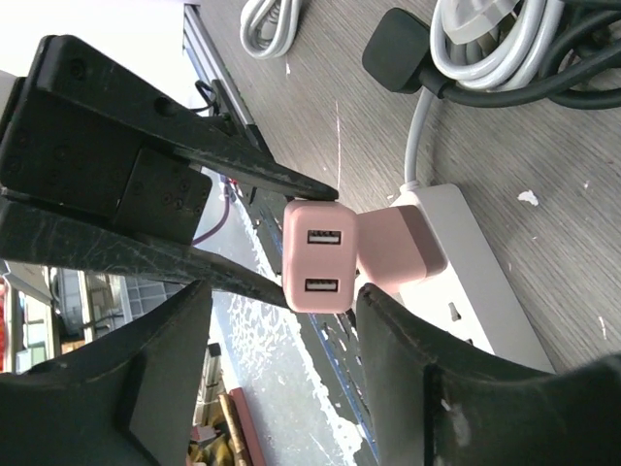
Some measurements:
If y grows downward from the top of the photo, does the white power strip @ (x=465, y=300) have a smaller y than the black plug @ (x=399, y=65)?
a: yes
b: no
-> b: no
Rejecting the object shown lower in the frame, which of the black plug or the white power strip would be chosen?
a: the white power strip
b: the black plug
-> b: the black plug
If the camera were level and pointing due north, would the white power strip be toward the west or east?
a: west
b: east
-> b: east
Judged from the camera's view, is the sentence 'the white power strip is not on the gripper's left' false or true?
a: false
b: true
-> b: true
